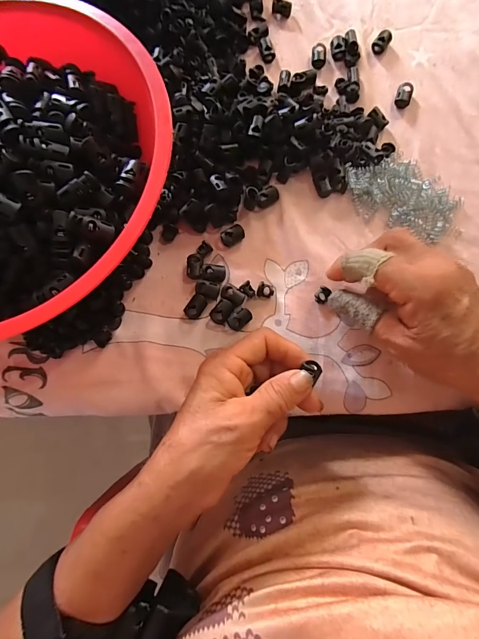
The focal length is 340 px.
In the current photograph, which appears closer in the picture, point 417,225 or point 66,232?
point 66,232

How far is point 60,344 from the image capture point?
27.0cm

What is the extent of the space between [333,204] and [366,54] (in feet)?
0.545

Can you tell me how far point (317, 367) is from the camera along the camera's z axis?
0.743 feet

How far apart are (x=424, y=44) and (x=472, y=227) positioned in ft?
0.655

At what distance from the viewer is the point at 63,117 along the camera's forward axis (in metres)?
0.227

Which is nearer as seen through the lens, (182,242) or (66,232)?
(66,232)

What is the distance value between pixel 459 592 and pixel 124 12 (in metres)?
0.509

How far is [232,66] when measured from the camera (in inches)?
12.55

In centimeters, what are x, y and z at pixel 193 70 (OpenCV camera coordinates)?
(-4.3, -23.2, 31.3)

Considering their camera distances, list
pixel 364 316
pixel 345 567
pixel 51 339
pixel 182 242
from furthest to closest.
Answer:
pixel 182 242 → pixel 51 339 → pixel 364 316 → pixel 345 567

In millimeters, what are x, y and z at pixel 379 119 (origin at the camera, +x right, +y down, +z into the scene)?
(129, -184, 309)

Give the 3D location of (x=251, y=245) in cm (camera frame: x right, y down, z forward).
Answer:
(1.0, -6.5, 29.6)

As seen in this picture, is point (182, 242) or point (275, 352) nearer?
point (275, 352)

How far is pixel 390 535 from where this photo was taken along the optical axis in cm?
21.3

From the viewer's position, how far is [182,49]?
0.308 m

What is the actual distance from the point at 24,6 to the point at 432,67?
1.177 feet

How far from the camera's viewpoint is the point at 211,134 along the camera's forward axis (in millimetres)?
281

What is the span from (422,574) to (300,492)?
0.278 ft

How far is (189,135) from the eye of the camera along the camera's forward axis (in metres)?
0.285

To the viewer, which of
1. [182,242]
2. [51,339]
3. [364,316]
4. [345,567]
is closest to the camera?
[345,567]

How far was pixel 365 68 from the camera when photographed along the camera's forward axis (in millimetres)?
328

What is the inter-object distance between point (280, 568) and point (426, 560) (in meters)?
0.086
